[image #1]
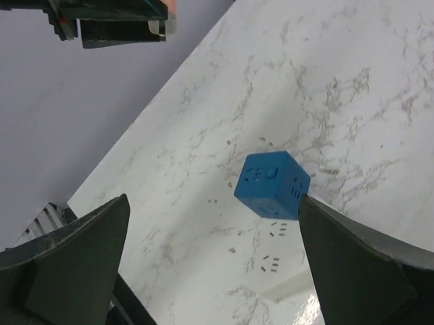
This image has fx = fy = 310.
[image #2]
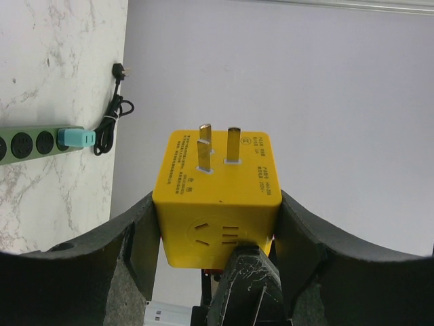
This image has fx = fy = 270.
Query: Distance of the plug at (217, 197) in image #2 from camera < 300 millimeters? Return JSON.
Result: {"estimate": true}
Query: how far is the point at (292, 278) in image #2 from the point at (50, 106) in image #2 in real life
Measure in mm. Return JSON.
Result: {"estimate_mm": 498}
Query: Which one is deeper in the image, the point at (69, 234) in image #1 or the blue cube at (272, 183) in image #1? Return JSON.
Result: {"estimate": "blue cube at (272, 183) in image #1"}
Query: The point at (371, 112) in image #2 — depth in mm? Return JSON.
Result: {"estimate_mm": 754}
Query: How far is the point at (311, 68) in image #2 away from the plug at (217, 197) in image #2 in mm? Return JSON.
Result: {"estimate_mm": 746}
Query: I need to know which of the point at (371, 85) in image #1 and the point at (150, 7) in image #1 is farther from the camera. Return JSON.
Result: {"estimate": "point at (371, 85) in image #1"}
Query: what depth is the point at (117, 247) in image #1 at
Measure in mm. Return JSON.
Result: {"estimate_mm": 134}
